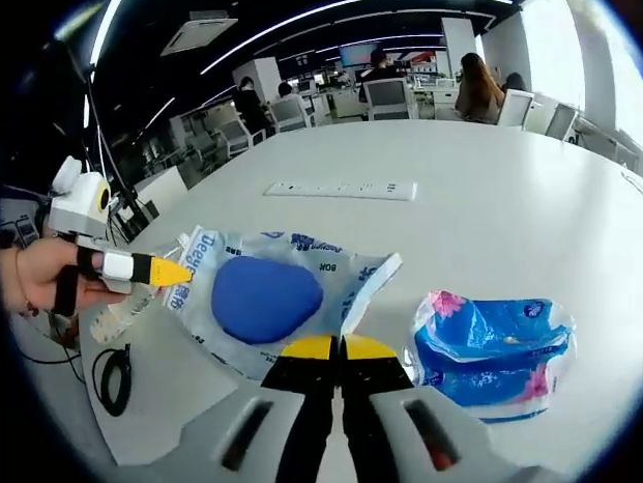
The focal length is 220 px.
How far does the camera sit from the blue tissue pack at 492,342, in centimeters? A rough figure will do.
Roughly 11 cm

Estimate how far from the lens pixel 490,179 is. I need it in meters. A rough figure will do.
Roughly 0.29 m

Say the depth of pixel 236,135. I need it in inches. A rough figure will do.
Roughly 105 in

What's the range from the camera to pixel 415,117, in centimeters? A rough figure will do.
Roughly 199 cm

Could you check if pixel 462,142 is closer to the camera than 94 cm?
Yes

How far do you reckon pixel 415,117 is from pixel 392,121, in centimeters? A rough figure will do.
Roughly 174 cm

